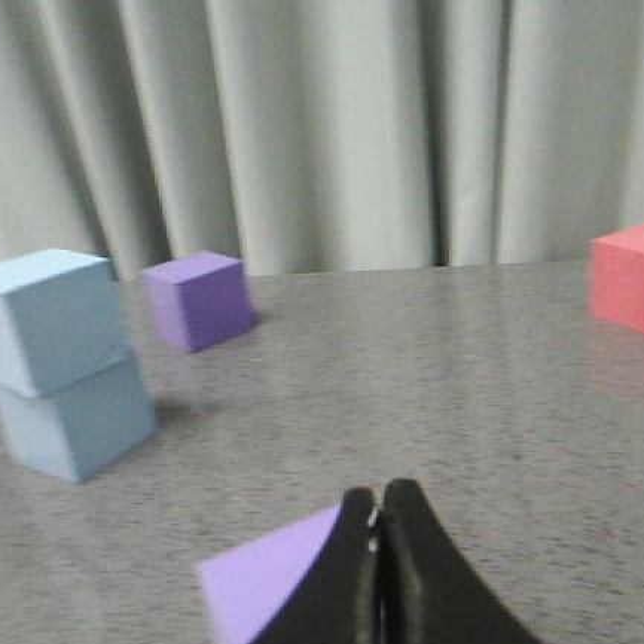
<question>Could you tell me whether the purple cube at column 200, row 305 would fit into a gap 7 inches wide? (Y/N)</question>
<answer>Y.</answer>
